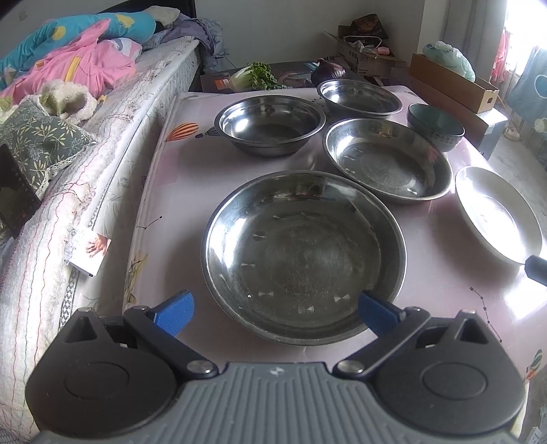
**Question:** What's the depth of the spot at <222, 252> in this frame, in m?
**Answer:** approx. 0.255 m

**Question:** What's the camera depth reading for the spot at <486, 223>, in m?
**Answer:** approx. 0.280 m

**Question:** Camera distance of the spot at <240, 36>, in m?
**Answer:** approx. 1.425 m

**Question:** What's the depth to the spot at <81, 294>, in m?
**Answer:** approx. 0.273 m

**Question:** What depth does the camera see the spot at <259, 117> at, in m?
**Answer:** approx. 0.403 m

